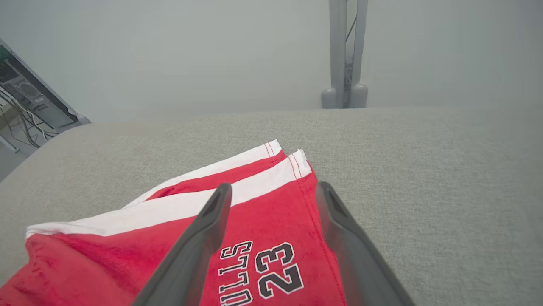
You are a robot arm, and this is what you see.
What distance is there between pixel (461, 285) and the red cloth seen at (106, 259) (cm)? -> 27.9 cm
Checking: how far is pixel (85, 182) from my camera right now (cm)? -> 31.0 cm
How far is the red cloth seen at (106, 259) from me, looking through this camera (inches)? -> 7.0 in
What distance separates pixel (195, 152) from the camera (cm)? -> 30.0 cm
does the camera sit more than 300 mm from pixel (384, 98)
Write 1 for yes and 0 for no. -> 1
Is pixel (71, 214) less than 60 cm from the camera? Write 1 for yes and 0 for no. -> 1
